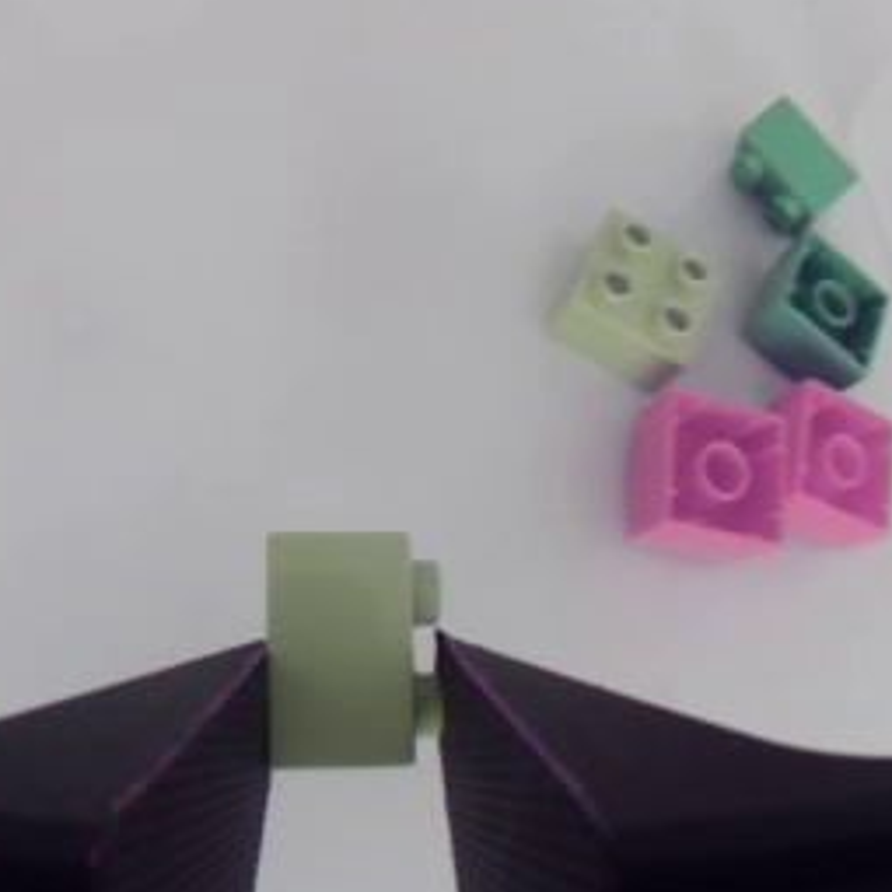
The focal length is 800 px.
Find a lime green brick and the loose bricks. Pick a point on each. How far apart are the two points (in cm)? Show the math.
Lime green brick: pixel (337, 648), depth ≈ 9.8 cm
Loose bricks: pixel (757, 466), depth ≈ 16.8 cm
Offset across the image ≈ 9.6 cm
Depth offset = 16.8 - 9.8 = 7.0 cm
Distance = √(offset across the image² + depth offset²) = √(9.6² + 7.0²) = 11.9 cm
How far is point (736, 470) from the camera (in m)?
0.16
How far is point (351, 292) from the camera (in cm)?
18.8
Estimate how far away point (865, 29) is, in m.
0.26
